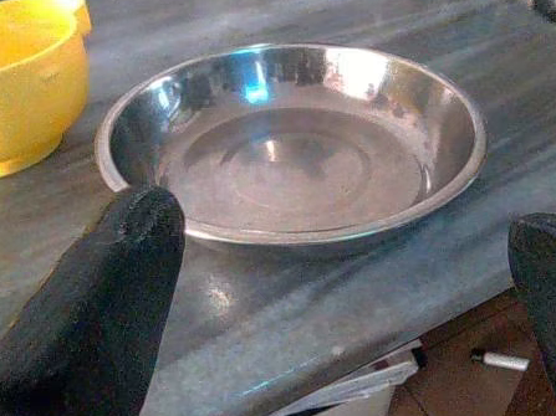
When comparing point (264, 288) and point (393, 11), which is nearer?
point (264, 288)

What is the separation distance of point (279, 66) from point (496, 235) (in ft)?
0.47

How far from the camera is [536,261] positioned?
89 millimetres

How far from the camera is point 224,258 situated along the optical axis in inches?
7.49

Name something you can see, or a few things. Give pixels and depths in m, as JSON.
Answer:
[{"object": "steel plate", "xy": [296, 150], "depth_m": 0.244}]

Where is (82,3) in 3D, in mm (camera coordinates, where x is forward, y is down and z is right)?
(260, -105, -100)

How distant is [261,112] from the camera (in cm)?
26.3

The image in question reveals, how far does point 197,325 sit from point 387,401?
65.6cm

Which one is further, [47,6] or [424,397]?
[424,397]

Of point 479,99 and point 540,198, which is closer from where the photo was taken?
point 540,198

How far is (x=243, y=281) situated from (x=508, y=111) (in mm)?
181

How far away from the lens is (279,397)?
15.3 centimetres

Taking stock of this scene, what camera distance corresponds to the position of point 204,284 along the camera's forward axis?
18.1 cm

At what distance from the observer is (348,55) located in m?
0.26

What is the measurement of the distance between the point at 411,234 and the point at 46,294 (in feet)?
0.51

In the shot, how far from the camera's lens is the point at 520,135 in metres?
0.25

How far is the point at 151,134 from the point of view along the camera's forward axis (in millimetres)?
232

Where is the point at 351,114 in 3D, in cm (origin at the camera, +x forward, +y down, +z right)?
(25.8, -4.9, 3.9)
